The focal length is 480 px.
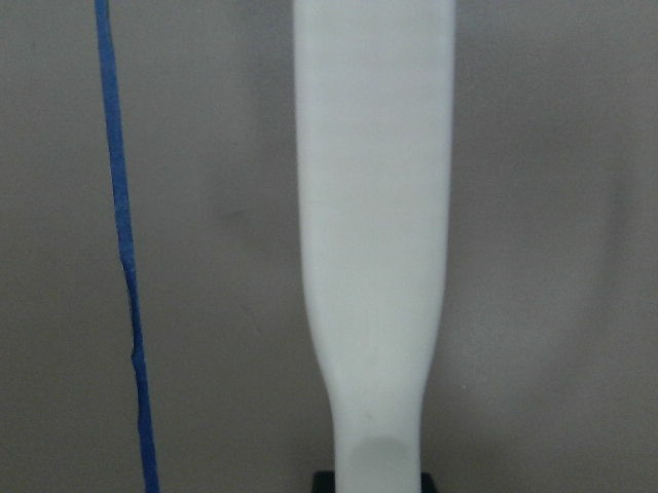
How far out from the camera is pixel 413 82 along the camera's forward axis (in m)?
0.123

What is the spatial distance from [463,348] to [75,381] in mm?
248

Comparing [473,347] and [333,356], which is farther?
[473,347]

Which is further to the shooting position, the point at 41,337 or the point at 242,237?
the point at 41,337

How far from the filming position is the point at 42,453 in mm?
320

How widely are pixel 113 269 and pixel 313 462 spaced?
6.85 inches

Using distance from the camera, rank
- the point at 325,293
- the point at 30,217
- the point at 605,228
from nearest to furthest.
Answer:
the point at 325,293, the point at 605,228, the point at 30,217

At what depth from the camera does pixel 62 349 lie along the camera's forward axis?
0.308m

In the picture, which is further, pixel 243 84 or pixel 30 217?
pixel 30 217

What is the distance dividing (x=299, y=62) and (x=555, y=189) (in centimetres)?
19.1

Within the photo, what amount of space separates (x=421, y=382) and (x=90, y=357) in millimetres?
251

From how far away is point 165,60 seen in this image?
0.274 m

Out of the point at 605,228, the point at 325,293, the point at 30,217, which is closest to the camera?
the point at 325,293

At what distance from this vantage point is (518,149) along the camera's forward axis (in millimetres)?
260

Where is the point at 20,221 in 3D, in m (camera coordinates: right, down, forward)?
(-0.195, -0.015, 0.298)

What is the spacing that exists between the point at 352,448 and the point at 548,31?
9.18 inches

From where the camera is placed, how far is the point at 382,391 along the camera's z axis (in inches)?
5.20

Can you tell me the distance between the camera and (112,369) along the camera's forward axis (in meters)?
0.306

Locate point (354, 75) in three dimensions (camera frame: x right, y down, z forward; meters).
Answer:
(0.006, -0.044, 0.122)

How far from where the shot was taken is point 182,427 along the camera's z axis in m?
0.306

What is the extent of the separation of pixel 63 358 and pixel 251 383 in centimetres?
12.5

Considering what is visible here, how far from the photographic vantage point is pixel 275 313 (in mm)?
289

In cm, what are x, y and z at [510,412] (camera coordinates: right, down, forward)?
(10.7, 9.9, 28.2)
